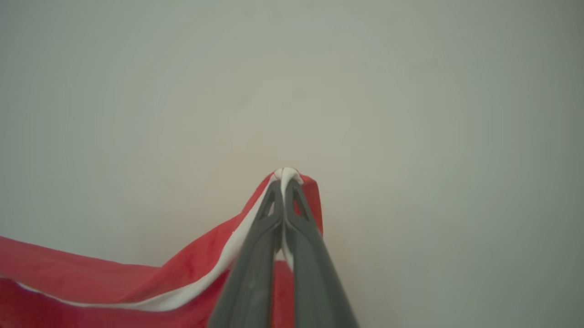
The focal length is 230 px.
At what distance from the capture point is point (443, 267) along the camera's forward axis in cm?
25.6

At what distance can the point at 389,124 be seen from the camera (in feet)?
0.75

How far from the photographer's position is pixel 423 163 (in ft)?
0.71

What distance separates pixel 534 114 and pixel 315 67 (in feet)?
0.66

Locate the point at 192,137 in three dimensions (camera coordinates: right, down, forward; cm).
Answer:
(-14.3, -6.4, 32.0)

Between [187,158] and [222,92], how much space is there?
0.13m

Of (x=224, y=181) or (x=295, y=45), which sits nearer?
(x=295, y=45)

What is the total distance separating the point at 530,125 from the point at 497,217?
9.0 cm

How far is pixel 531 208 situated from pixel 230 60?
330 millimetres

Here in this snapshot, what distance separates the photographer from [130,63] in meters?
0.28

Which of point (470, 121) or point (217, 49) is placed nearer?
point (470, 121)

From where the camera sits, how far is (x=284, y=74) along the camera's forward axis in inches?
8.79

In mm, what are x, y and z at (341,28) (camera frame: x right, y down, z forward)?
(49, -154, 220)

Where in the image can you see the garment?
(91, 282)

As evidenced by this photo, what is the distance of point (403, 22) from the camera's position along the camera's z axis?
9.44 inches

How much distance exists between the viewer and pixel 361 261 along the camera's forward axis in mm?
286

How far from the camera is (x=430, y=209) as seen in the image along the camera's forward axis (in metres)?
0.23

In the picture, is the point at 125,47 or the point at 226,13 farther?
the point at 125,47
